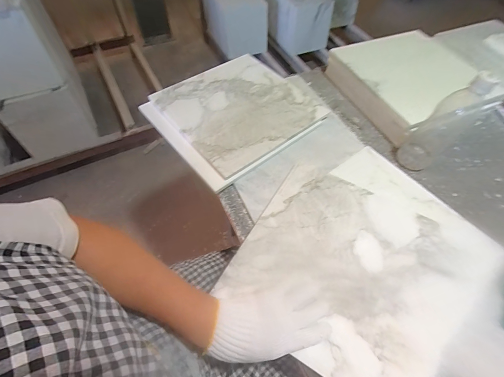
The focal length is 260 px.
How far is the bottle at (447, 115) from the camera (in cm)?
48.4
